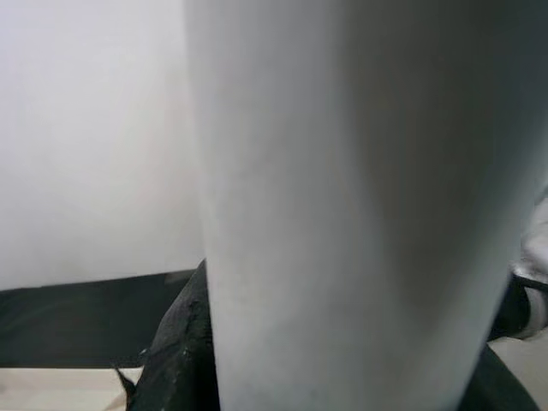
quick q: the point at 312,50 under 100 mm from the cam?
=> no
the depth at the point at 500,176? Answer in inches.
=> 4.4 in
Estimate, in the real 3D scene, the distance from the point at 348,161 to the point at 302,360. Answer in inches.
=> 2.3 in
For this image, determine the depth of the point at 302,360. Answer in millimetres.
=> 65 mm
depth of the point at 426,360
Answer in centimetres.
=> 6.8 cm
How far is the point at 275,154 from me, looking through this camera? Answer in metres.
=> 0.126 m
